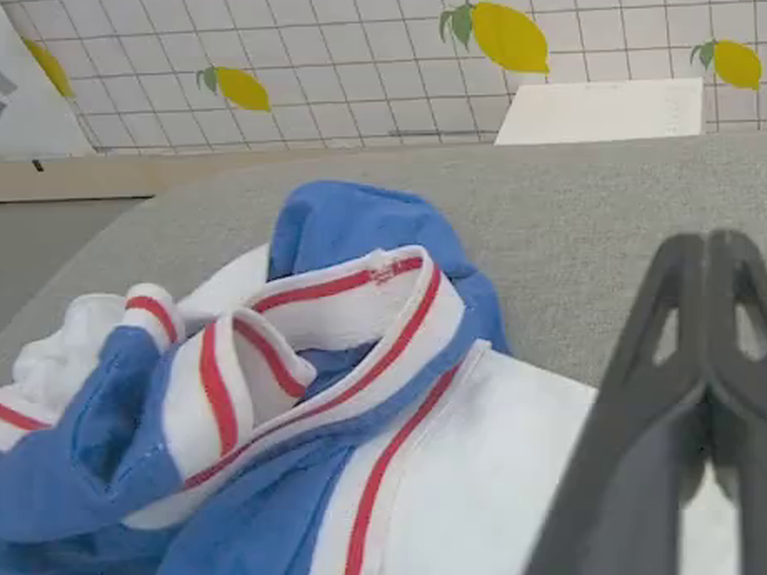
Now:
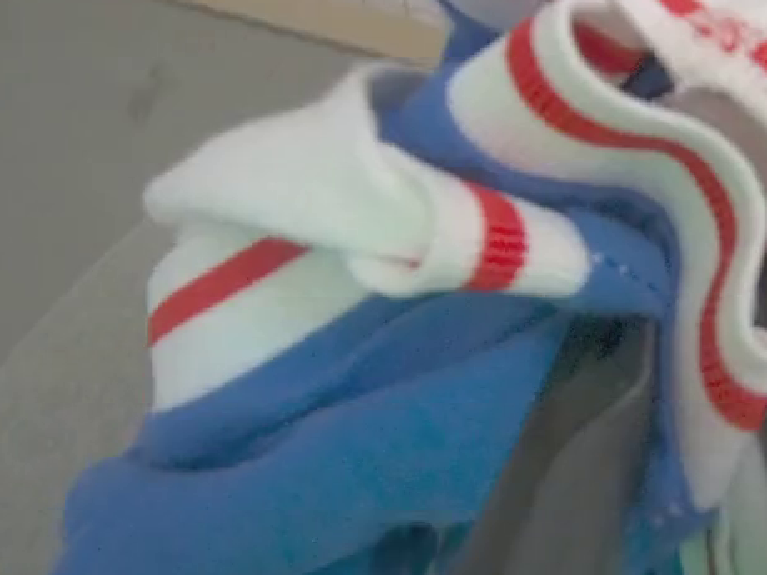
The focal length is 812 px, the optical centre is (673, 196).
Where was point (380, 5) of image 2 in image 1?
[301, 145]
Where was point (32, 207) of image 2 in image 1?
hidden
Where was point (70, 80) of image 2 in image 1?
[47, 283]
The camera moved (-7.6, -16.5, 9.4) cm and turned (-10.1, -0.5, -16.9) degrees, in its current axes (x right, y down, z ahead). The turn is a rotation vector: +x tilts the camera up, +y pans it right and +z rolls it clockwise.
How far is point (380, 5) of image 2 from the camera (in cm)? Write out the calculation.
Match in image 1: (301, 145)
Lens distortion: small
With the camera's turn undone = (301, 145) rotated by (10.1, 0.5, 16.9) degrees = (348, -110)
Shift in y = -110 - 5 = -115 px
Pixels from centre = -110 - 196 = -306 px
Depth = (focal length * move down - pixels from centre * move ahead) / shift = (812 * (-16.5) - (-306) * 9.4) / (-115) = (-13398 - (-2876.4)) / (-115) = -10521.6 / (-115) = 91.5 cm
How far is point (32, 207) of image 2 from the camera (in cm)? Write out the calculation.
Match in image 1: hidden, so can't triangulate
Estimated depth ~ 77.3 cm
